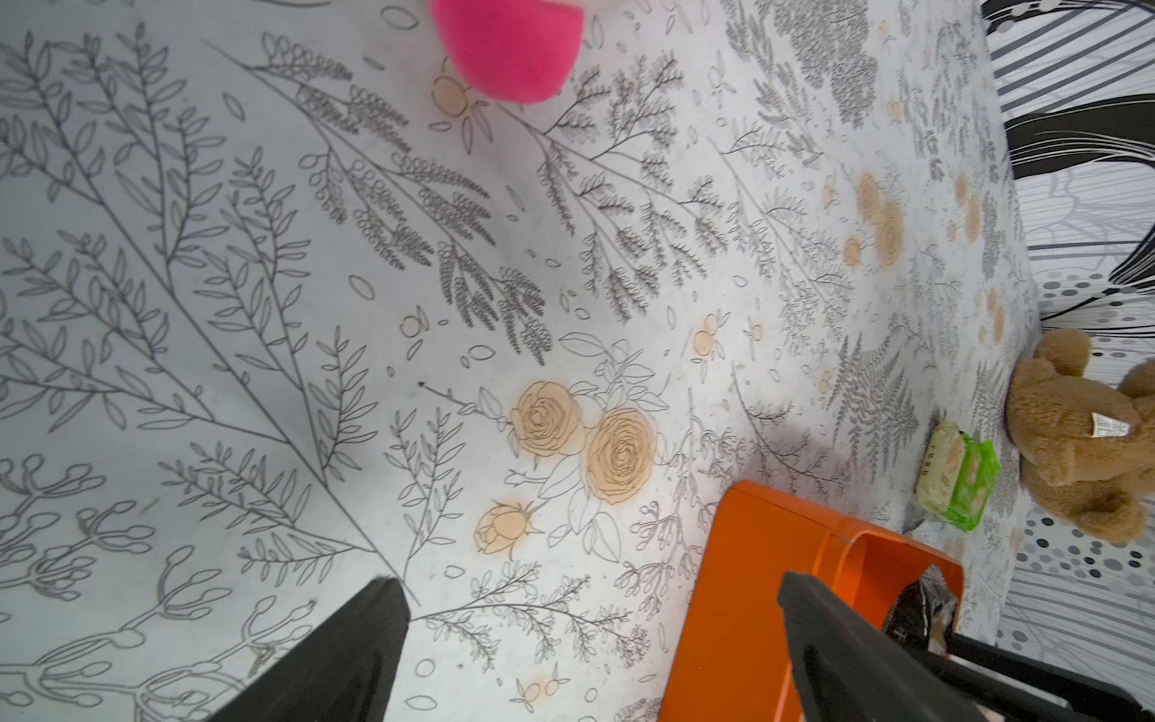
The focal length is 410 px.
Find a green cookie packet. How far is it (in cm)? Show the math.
Location: (960, 462)
Opposite edges: (940, 516), (972, 438)
Size in the image = sqrt((972 - 940)^2 + (516 - 438)^2) = 84 px
Physical size: about 8.1 cm
Depth = focal length * physical size / size in the image = 410 * 8.1 / 84 = 39.5 cm
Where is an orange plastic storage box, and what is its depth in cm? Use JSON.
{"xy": [776, 535], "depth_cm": 18.5}
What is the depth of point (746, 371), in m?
0.216
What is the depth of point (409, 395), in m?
0.127
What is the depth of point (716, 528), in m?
0.208
